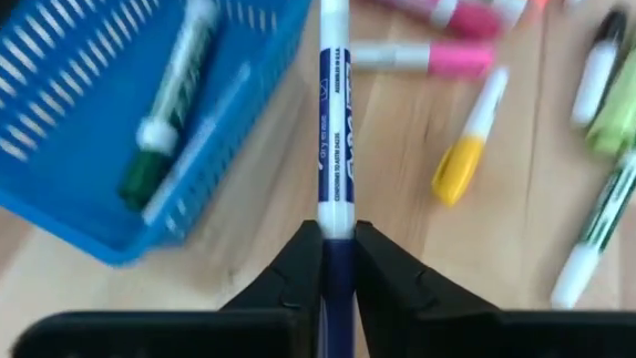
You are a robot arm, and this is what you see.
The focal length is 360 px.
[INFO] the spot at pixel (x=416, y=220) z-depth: 17.2 centimeters
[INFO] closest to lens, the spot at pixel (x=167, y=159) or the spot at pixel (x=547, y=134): the spot at pixel (x=167, y=159)
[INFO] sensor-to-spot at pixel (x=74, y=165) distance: 17.3 centimeters
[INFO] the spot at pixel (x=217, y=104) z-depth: 19.0 centimeters
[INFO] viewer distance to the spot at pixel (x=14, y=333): 14.5 centimeters
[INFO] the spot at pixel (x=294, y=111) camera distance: 19.2 centimeters
